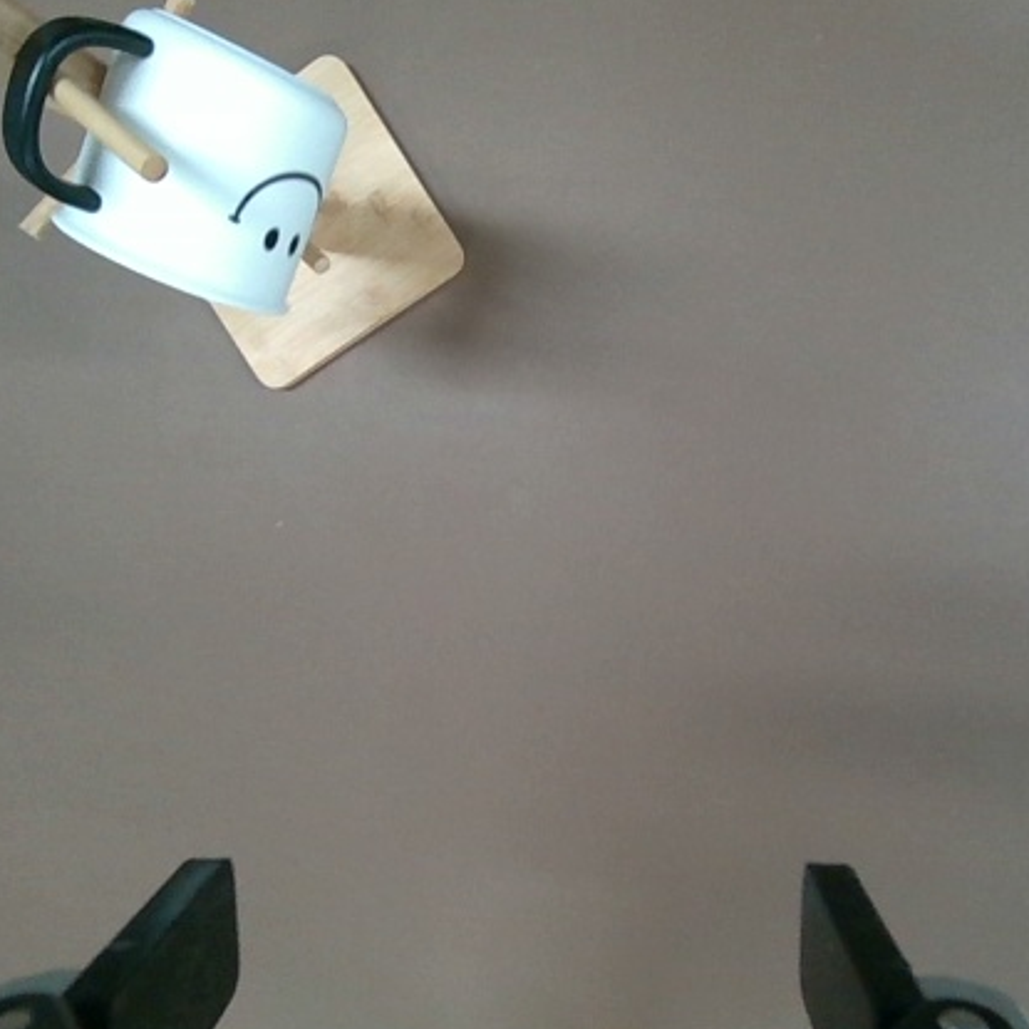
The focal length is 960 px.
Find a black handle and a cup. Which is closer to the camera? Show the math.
Black handle: pixel (58, 38), depth ≈ 31.6 cm
Cup: pixel (251, 137), depth ≈ 35.1 cm
Depths: 31.6 < 35.1
Closer to the camera: black handle
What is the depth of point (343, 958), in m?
0.689
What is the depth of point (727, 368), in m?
0.624
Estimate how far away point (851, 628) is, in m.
0.636
